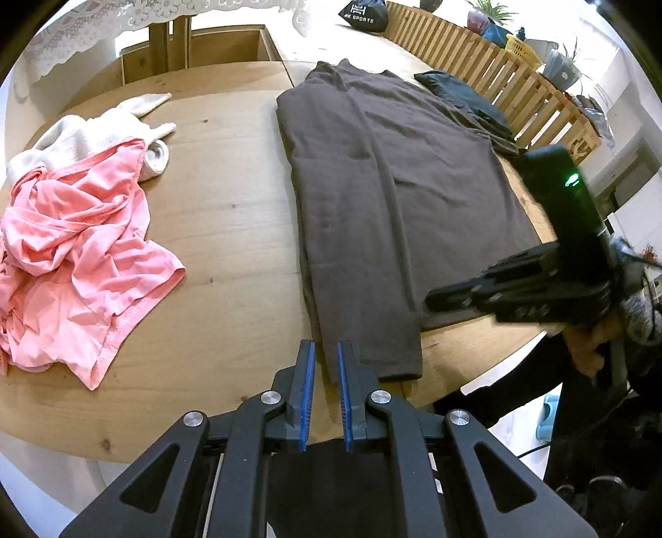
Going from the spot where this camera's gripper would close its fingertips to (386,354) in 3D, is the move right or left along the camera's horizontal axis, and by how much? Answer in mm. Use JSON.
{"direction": "right", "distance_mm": 50}

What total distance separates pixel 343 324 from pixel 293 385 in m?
0.121

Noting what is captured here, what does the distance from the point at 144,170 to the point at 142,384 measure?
0.709 ft

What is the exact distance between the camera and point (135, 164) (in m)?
0.188

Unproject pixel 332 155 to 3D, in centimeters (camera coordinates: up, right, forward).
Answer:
(14.9, 0.5, 27.8)

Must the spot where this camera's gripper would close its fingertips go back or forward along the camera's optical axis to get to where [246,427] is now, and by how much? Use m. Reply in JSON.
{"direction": "back", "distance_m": 0.066}

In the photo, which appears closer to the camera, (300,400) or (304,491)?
(300,400)

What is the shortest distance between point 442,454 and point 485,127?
2.384 feet

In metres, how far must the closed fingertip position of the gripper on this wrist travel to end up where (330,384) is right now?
0.075

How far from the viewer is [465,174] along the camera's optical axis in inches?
13.72

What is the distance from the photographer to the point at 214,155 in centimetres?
25.5

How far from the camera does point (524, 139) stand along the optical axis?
523mm

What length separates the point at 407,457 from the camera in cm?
5.2

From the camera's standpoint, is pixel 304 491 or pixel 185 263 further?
pixel 185 263

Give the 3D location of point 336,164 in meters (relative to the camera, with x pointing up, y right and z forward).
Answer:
(0.135, 0.011, 0.273)

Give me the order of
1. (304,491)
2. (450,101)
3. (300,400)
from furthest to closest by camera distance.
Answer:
1. (450,101)
2. (304,491)
3. (300,400)

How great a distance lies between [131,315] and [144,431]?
0.319 feet

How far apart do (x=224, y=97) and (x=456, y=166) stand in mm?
399

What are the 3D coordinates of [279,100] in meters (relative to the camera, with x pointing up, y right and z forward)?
(0.273, -0.072, 0.310)

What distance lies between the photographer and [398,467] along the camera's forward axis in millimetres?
49

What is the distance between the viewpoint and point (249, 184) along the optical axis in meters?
0.249

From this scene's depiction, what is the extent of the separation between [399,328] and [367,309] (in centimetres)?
3.4

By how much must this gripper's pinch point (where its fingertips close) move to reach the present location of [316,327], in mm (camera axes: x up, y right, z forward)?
(-3, -9, 76)

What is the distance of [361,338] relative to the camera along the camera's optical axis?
206mm

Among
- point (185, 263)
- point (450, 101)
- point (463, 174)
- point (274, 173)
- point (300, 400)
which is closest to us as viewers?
point (300, 400)

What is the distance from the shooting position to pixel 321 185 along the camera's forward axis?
25.7cm

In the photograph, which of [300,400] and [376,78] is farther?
[376,78]
